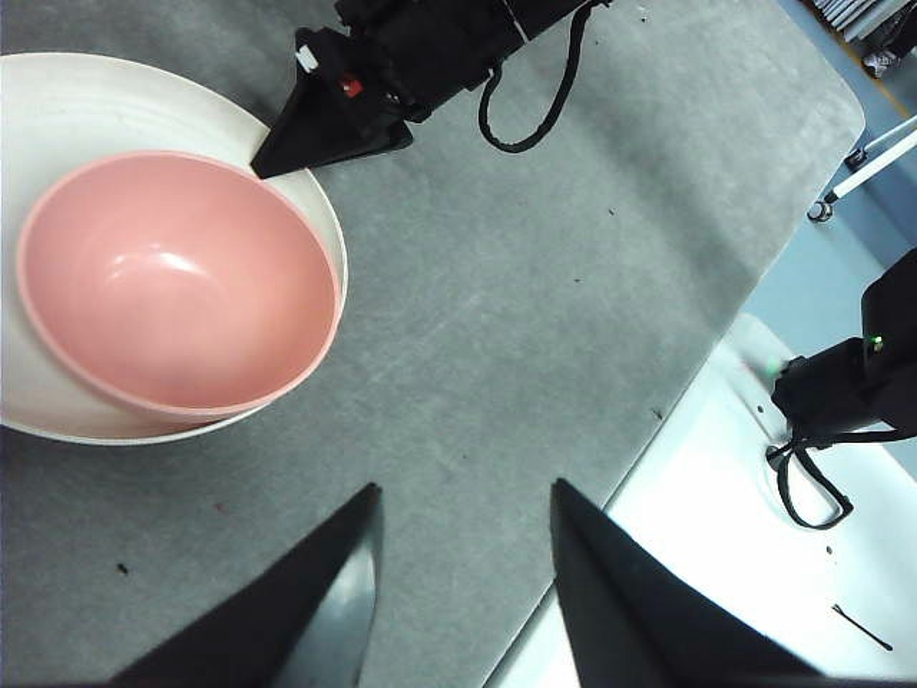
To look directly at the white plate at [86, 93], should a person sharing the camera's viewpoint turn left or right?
left
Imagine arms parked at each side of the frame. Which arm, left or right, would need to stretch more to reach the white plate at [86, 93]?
right
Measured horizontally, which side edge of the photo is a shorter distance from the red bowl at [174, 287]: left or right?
left
